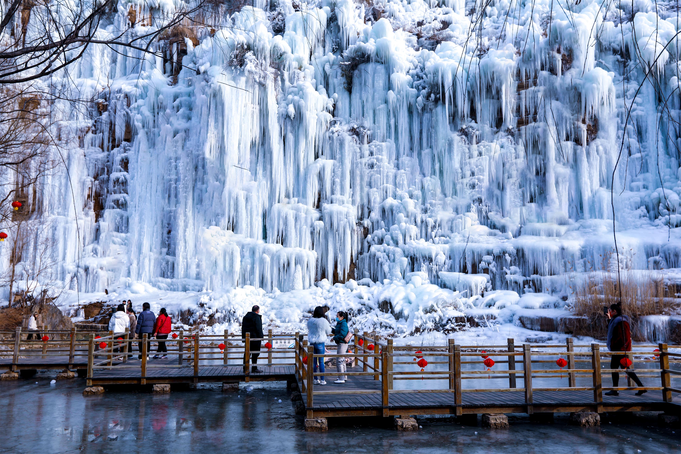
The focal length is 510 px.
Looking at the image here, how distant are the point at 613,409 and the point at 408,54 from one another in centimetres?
2129

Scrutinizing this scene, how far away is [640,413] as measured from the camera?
7496 millimetres

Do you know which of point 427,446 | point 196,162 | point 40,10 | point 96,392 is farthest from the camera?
point 196,162

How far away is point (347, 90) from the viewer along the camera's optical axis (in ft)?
81.5

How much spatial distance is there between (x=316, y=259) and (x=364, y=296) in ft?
8.84

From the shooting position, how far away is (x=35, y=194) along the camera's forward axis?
932 inches

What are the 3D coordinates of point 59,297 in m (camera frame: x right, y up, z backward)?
(-12.58, -3.15, -22.66)

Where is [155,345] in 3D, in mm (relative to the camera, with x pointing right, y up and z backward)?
(-5632, -3627, -15422)

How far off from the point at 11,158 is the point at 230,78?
14309 millimetres

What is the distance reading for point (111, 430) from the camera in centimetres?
632

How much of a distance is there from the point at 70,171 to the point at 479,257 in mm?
19450

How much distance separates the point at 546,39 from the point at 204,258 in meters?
18.3

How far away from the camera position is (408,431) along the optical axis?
255 inches

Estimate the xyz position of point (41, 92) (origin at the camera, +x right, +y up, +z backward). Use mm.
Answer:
(-2254, 1014, -3807)

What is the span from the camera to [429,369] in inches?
481

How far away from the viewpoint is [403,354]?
691 cm

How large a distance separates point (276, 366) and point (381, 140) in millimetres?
15267

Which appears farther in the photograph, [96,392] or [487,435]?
[96,392]

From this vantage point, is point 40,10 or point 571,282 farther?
point 571,282

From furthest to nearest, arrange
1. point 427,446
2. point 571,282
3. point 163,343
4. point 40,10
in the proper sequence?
point 571,282, point 163,343, point 427,446, point 40,10

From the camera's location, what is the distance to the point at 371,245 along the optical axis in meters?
23.1

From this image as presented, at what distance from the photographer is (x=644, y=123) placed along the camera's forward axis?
72.9 feet

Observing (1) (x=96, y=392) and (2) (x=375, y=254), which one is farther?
(2) (x=375, y=254)
